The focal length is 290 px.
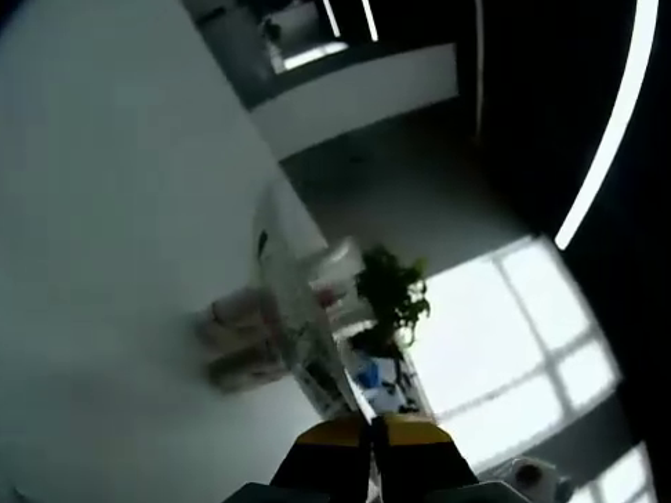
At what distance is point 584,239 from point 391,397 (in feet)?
8.294

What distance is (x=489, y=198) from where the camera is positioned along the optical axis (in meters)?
2.662

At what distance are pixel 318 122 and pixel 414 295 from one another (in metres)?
2.174

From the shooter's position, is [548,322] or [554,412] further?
[548,322]

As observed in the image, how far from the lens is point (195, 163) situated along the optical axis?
1.428 ft

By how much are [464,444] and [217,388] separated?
2.297 m

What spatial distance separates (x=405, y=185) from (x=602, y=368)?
266.1 cm

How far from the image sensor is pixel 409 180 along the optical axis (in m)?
2.965

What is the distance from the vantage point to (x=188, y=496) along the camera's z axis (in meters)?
0.143

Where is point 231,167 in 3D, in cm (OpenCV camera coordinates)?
(-22.9, -18.6, 59.6)

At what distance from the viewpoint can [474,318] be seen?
7.255ft

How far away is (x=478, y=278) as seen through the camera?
235.4 centimetres

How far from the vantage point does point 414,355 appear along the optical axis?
2221mm

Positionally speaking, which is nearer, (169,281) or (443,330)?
(169,281)

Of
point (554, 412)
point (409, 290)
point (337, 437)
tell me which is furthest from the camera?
point (554, 412)

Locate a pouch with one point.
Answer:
(308,336)

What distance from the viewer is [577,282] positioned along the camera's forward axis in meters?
2.036

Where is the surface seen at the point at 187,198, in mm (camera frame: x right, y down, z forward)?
(-210, -80, 372)
